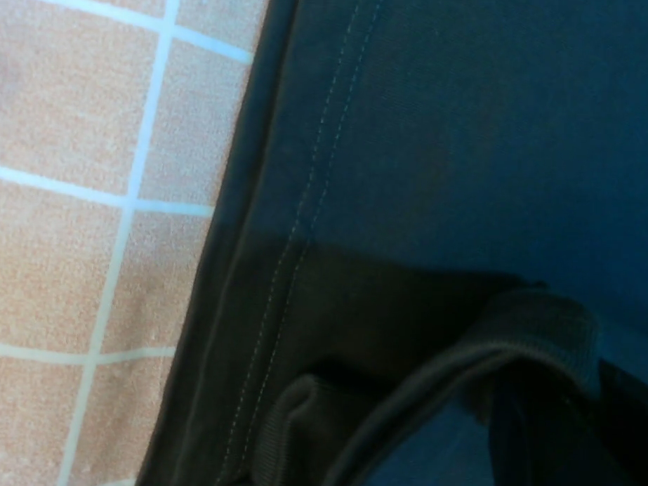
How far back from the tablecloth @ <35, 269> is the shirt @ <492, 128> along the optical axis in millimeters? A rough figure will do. My estimate is 44 millimeters.
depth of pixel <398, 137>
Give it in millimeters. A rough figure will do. I'd estimate 178 millimeters.
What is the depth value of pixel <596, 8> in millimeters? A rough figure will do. That's 190 millimeters.
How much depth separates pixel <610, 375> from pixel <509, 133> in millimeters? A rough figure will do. Roughly 85 millimeters.
